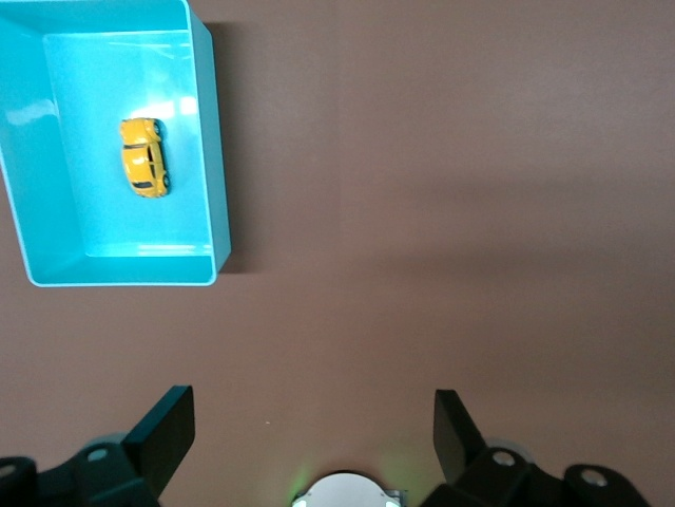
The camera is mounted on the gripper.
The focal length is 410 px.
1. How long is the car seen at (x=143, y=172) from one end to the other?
around 4.0 inches
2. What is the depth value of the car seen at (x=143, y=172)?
Around 21.1 inches.
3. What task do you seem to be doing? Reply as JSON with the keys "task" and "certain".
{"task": "picking up a toy car from a bin or placing it there", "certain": false}
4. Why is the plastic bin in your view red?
The bin isn't red; it is light blue.
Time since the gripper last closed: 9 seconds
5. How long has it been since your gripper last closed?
It has been 9 seconds since my gripper last closed.
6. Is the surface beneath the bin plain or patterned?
The brown surface is plain, with no printed pattern, just soft shadows and reflections.
